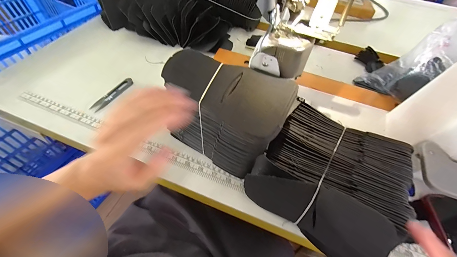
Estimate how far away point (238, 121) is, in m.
0.271
